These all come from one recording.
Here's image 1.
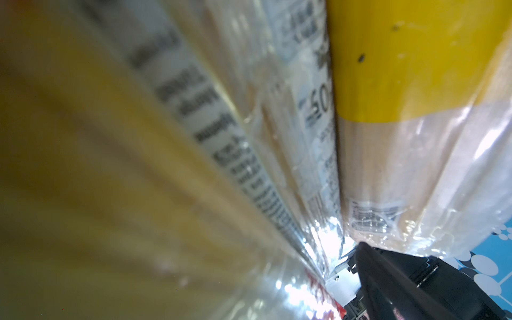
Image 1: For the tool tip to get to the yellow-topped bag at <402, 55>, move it 40mm right, 87mm up and 4mm back.
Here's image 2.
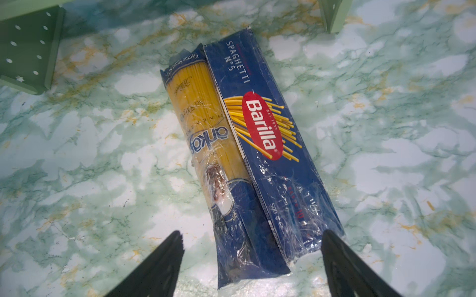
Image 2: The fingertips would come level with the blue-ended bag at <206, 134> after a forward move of 123mm.
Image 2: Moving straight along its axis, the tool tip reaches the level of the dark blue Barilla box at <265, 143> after 97mm.
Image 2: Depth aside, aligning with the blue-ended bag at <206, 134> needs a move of 52mm left and 8mm up.
